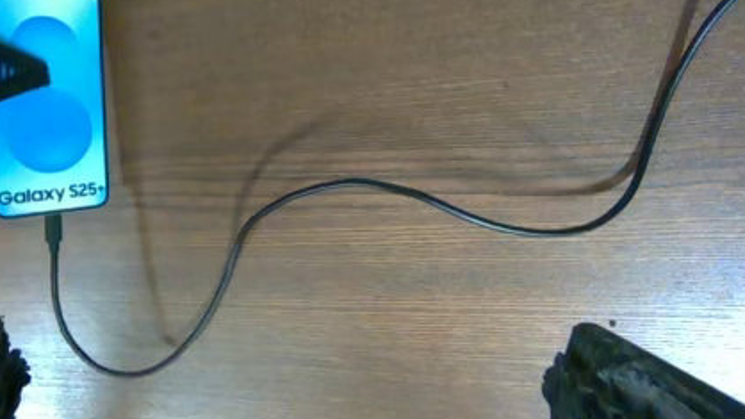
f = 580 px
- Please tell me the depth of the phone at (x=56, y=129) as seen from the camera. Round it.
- 38 cm
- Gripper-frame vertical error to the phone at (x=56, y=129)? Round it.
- Down by 8 cm
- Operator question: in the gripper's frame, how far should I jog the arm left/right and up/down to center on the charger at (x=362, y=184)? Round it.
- Right by 4 cm / down by 11 cm
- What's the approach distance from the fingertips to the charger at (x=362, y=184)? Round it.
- 25 cm
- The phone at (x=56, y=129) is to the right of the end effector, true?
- No
